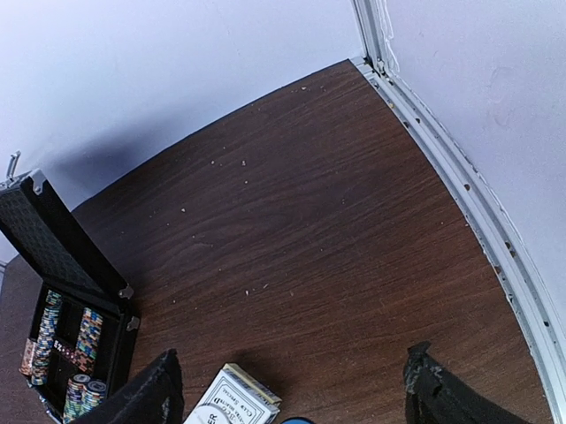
- Q: distance between pixel <404, 84> and pixel <431, 227>? Measure in cm. Just the number.
= 29.1
- Which one is closer up, pixel <372, 183> or pixel <211, 169>?
= pixel <372, 183>
- what's the real distance pixel <209, 316> to pixel <172, 171>
Measure in cm. Just the number.
= 26.1
- Pixel <209, 316> is how far from the camera? Measure in cm. Just the number.
= 32.6
